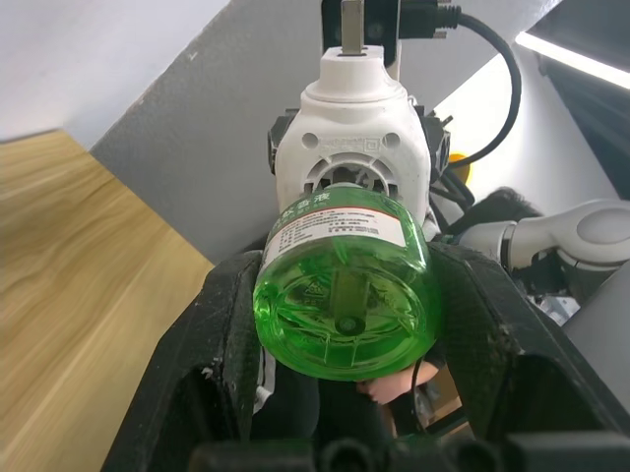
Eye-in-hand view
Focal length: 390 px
### Does the spot at 44,61 or the spot at 611,270 sit farther from the camera?
The spot at 44,61

### The spot at 22,130 or the spot at 331,174: which one is nearer the camera?
The spot at 331,174

### Which lies at the greater depth: the spot at 36,353 or the spot at 341,64?
The spot at 36,353

### Work out how far the spot at 24,268 is from the camera's viewpoint. (in centimeters)
Around 34.7 cm

